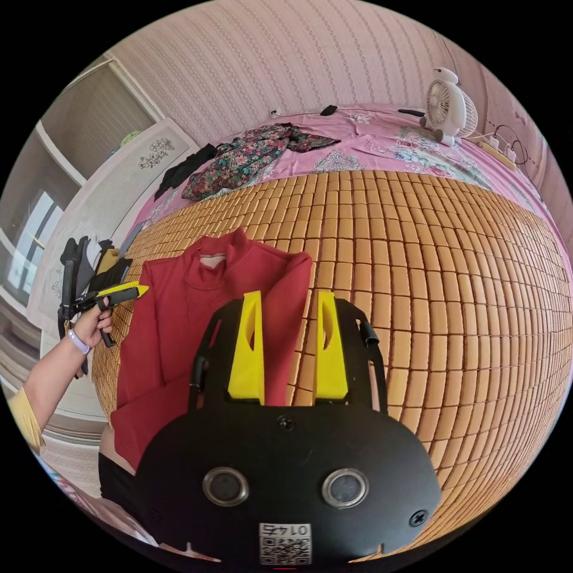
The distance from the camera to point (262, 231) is 12.3 inches.
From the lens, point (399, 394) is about 5.5 inches away.
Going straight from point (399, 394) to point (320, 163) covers 20.2 inches.
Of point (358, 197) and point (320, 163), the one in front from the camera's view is point (358, 197).
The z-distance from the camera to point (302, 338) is 8.1 inches.
